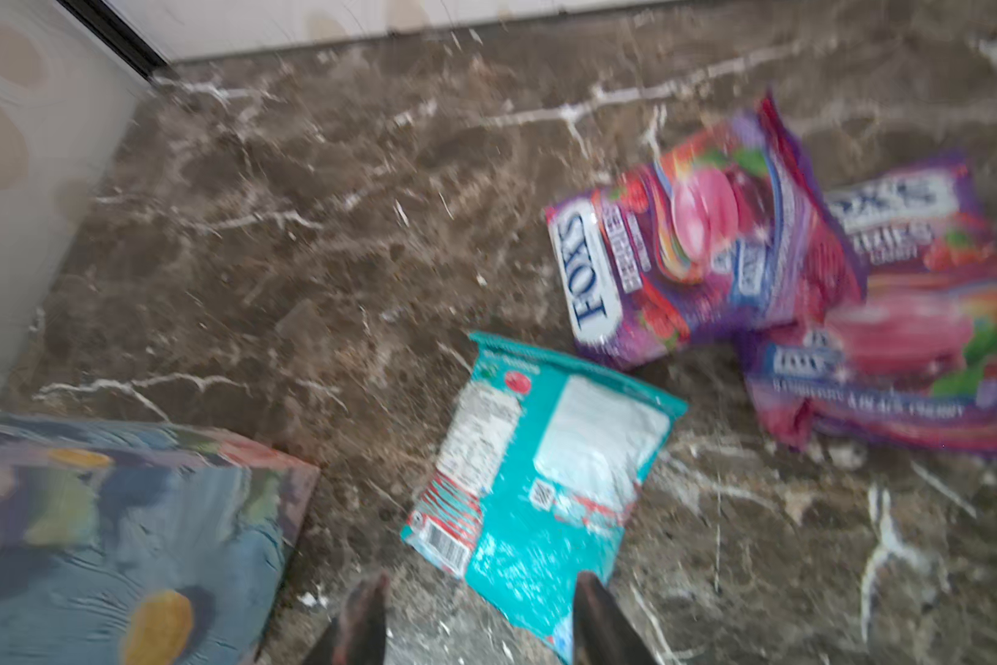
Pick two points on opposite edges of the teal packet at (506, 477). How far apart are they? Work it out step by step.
Actual size ≈ 11.4 cm
Edges: (441, 447), (623, 531)
Size in pixels = √((623 − 441)² + (531 − 447)²) = 200 px
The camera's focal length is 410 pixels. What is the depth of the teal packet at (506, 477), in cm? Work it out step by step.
Distance from the camera = focal length × actual size ÷ size in pixels = 410 × 11.4 ÷ 200 = 23.4 cm
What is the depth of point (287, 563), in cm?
30.5
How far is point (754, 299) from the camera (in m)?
0.22
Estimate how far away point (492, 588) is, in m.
0.23
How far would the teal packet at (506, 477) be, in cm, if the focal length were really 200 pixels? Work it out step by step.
Distance from the camera = focal length × actual size ÷ size in pixels = 200 × 11.4 ÷ 200 = 11.4 cm
